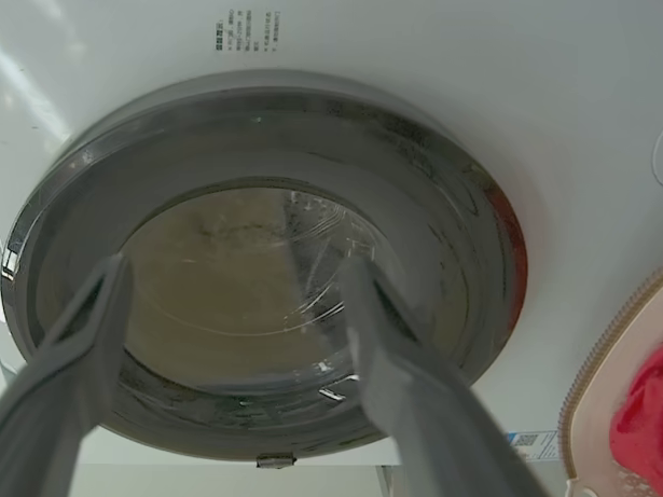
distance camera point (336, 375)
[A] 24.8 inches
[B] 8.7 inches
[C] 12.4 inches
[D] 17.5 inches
[A] 24.8 inches

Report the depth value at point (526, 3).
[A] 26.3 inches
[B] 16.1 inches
[B] 16.1 inches

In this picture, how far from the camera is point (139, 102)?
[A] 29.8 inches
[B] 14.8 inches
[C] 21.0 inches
[B] 14.8 inches

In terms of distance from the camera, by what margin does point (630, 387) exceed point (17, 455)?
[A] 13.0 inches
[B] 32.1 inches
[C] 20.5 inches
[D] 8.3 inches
[C] 20.5 inches

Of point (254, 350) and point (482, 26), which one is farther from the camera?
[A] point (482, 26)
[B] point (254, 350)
[B] point (254, 350)

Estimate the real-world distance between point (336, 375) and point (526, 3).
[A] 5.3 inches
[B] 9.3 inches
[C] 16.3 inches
[C] 16.3 inches

